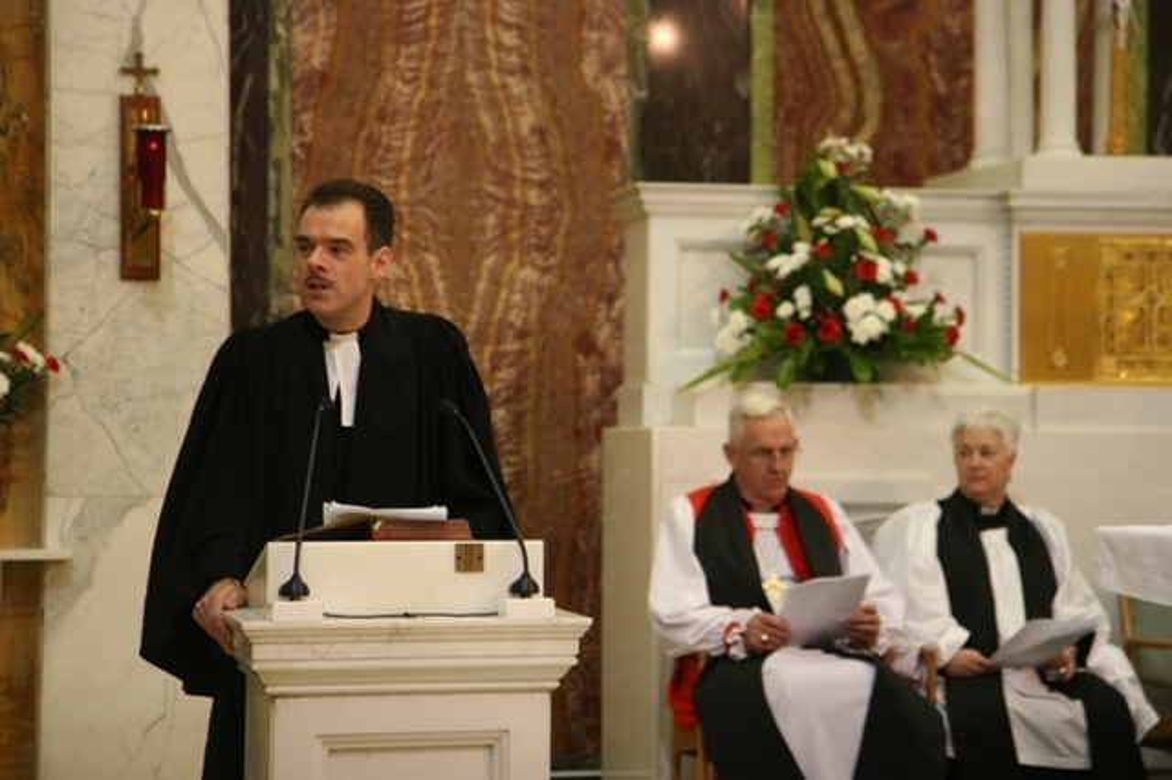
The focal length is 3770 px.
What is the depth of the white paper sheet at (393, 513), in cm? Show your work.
Edge pixels: (322, 512), (448, 512)
Real size across the line of sight ~ 24.6 cm
Size in pixels = 448 - 322 = 126 px
Depth = focal length * real size / size in pixels = 3770 * 24.6 / 126 = 736.0 cm
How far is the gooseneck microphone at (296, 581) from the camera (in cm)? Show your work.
Edge pixels: (332, 401), (290, 601)
Real size across the line of sight ~ 37.6 cm
Size in pixels = sqrt((332 - 290)**2 + (601 - 401)**2) = 204 px
Depth = focal length * real size / size in pixels = 3770 * 37.6 / 204 = 694.9 cm
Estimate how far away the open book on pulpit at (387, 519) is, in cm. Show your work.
Edge pixels: (307, 528), (472, 531)
Real size across the line of sight ~ 32.3 cm
Size in pixels = sqrt((472 - 307)**2 + (531 - 528)**2) = 165 px
Depth = focal length * real size / size in pixels = 3770 * 32.3 / 165 = 738.0 cm
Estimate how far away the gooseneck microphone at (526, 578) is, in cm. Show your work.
Edge pixels: (454, 403), (525, 598)
Real size across the line of sight ~ 39.4 cm
Size in pixels = sqrt((525 - 454)**2 + (598 - 403)**2) = 208 px
Depth = focal length * real size / size in pixels = 3770 * 39.4 / 208 = 714.1 cm
